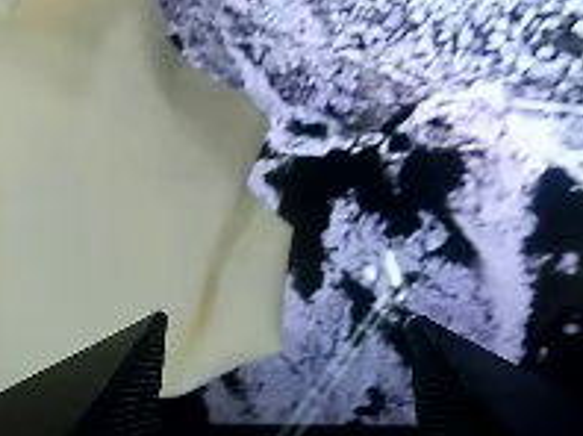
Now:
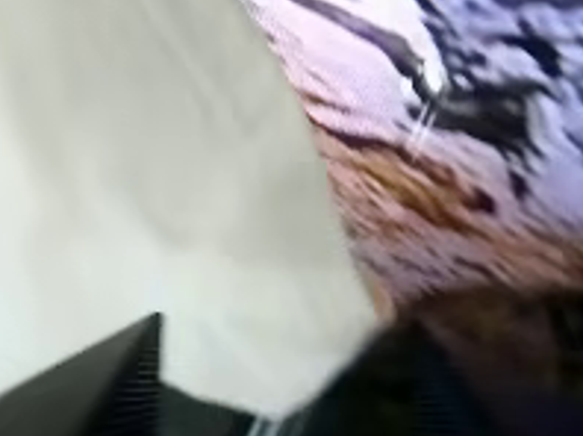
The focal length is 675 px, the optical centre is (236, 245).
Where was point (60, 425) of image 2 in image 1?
on the gripper
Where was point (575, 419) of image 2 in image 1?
on the gripper
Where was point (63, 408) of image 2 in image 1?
on the gripper
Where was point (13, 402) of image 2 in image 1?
on the gripper
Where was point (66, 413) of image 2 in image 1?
on the gripper
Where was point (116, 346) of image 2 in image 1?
on the gripper
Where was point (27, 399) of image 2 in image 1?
on the gripper
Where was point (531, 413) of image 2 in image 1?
on the gripper
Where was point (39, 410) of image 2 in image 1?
on the gripper
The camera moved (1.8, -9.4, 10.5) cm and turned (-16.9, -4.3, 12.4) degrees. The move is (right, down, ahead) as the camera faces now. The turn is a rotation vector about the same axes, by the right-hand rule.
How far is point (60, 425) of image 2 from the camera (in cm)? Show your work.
Same point in image 1: it moves with the camera, so can't triangulate
Depth by eye ≈ 12.6 cm
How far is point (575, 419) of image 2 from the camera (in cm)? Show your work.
Same point in image 1: it moves with the camera, so can't triangulate
Depth by eye ≈ 11.5 cm
